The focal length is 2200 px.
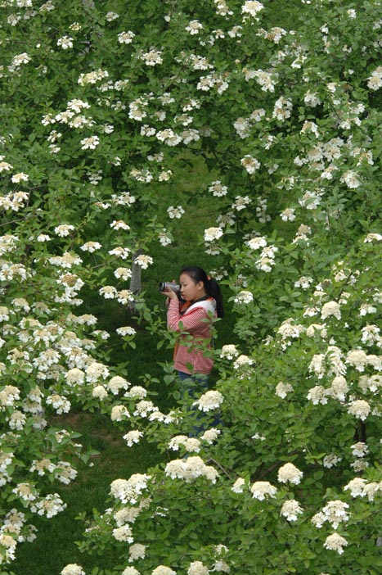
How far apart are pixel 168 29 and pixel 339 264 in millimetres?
5899

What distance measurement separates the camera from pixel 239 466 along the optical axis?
11469 mm

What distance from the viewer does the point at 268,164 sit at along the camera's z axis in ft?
51.0

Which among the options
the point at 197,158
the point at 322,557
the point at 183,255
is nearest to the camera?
the point at 322,557

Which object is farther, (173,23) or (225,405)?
(173,23)

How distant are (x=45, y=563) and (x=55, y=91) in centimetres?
369

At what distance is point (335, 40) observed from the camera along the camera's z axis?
615 inches

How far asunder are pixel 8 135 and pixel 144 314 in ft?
11.2

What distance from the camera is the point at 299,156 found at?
15.1 meters

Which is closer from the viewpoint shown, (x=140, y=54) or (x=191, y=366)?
(x=191, y=366)

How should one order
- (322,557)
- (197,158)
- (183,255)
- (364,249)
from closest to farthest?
(322,557), (364,249), (183,255), (197,158)

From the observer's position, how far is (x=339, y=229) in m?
12.9

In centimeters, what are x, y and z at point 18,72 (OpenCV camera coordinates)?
(-132, -165, 1691)

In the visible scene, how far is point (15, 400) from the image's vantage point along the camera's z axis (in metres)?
11.0

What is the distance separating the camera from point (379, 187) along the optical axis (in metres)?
13.5

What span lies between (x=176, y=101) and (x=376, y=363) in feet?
21.1

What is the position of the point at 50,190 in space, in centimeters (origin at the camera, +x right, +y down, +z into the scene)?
(-89, -61, 1387)

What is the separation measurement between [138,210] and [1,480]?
5835mm

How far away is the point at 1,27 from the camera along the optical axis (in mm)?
17672

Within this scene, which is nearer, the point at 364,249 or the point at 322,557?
the point at 322,557

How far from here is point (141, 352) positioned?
20.4 m

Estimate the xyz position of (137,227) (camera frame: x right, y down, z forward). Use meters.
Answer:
(-0.40, -0.44, 16.22)

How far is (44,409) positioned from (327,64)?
4.58 meters
